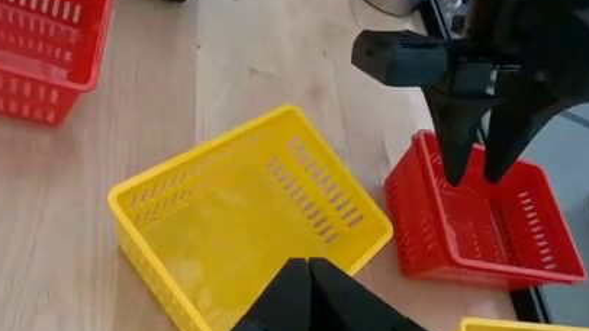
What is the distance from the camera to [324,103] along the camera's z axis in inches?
17.28

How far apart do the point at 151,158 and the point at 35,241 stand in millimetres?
93

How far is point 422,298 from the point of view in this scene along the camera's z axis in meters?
0.378

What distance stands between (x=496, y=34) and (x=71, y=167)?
0.262 meters

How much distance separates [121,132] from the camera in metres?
0.313

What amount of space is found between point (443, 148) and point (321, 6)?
261 millimetres

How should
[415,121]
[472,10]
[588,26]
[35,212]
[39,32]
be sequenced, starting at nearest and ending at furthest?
[588,26] < [35,212] < [472,10] < [39,32] < [415,121]

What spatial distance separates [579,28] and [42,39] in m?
0.319

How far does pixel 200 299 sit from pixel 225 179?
0.291ft

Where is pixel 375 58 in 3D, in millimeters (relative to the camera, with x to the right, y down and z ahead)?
(44, -59, 271)

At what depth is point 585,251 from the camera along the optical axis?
2.312m

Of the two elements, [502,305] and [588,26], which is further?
[502,305]

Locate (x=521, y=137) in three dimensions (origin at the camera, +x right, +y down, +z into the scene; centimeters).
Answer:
(14.7, -1.8, 32.0)

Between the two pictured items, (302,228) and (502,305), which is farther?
(502,305)

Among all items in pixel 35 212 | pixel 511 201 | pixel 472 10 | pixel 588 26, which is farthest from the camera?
pixel 511 201

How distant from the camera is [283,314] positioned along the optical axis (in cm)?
7.4

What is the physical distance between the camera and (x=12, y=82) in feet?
0.798

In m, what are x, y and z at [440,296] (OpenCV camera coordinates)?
(0.119, 0.108, 0.388)

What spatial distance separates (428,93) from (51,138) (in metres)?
0.238

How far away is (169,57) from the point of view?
0.370 meters

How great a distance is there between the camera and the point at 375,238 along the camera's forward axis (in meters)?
0.309

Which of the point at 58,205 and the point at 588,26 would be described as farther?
the point at 58,205

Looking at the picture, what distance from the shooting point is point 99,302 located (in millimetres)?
250
